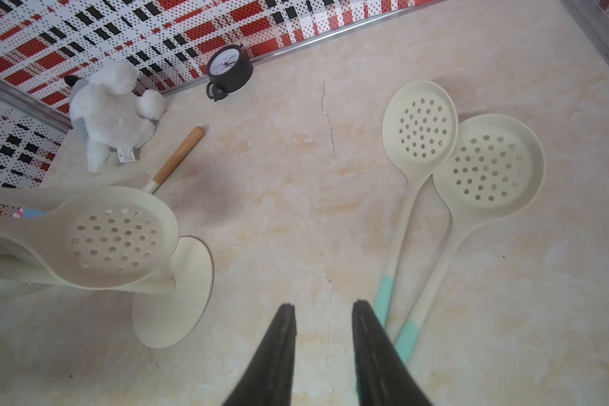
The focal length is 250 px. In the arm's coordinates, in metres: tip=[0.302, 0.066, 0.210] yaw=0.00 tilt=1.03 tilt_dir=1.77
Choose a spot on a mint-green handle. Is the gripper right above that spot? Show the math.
Mint-green handle: pixel (381, 307)
Going straight down, the gripper lands at: (383, 333)
Offset right in the picture ≈ 0.001 m
Offset up in the picture ≈ 0.023 m
Picture right, in the arm's axes = (cos(yaw), sin(yaw)) = (cos(0.00), sin(0.00)) = (1.000, 0.000)
Picture up, in the arm's axes = (-sin(yaw), cos(yaw)) = (0.000, 1.000)
Move = offset right * picture right + offset up * picture up = 0.001 * (1.000, 0.000) + 0.023 * (0.000, 1.000) = (0.001, 0.023) m
New position = tip + move = (0.302, 0.066) + (0.001, 0.023) = (0.303, 0.089) m
Length of the move = sqrt(0.001^2 + 0.023^2) = 0.023 m
Lined up (within 0.02 m)? 0.023 >= 0.02, so no
